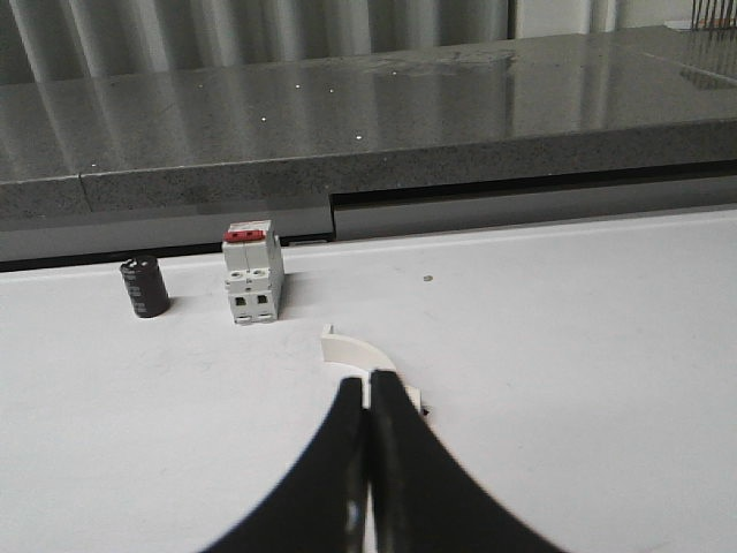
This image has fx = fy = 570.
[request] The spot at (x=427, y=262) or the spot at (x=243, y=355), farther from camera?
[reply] the spot at (x=427, y=262)
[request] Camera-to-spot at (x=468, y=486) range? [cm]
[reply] about 7.4 cm
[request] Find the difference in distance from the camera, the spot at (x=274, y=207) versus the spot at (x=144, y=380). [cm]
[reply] about 14.6 cm
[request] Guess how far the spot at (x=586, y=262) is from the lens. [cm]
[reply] about 50.7 cm
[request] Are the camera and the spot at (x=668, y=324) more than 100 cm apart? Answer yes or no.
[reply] no
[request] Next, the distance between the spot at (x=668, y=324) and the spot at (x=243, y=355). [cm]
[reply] about 31.6 cm
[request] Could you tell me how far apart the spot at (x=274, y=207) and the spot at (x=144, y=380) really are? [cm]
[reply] about 21.4 cm
